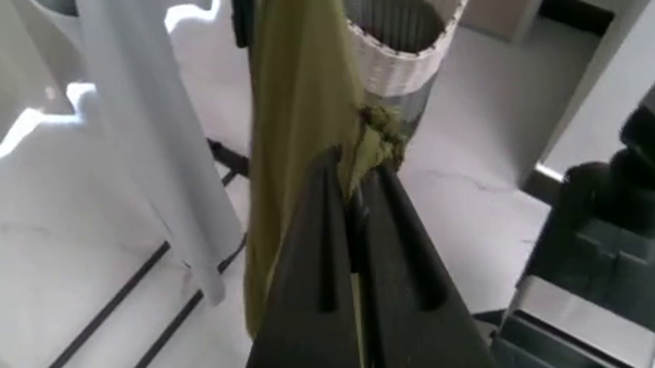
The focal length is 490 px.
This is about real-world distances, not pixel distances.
the point at column 227, row 303 ↔ the point at column 436, row 203 distance: 0.57 metres
camera-nearest of the point at column 436, row 203 and the point at column 130, row 364: The point at column 130, row 364
real distance the point at column 63, row 322 to the point at column 6, row 172: 0.48 metres
deeper object, the point at column 76, row 73 vs the point at column 227, row 303: The point at column 76, row 73
the point at column 537, row 27 distance to camera: 1.67 metres
the point at column 6, row 172-the point at column 63, row 322 closer to camera: The point at column 63, row 322
true distance the point at column 537, row 27 to the point at column 130, row 364: 1.59 metres
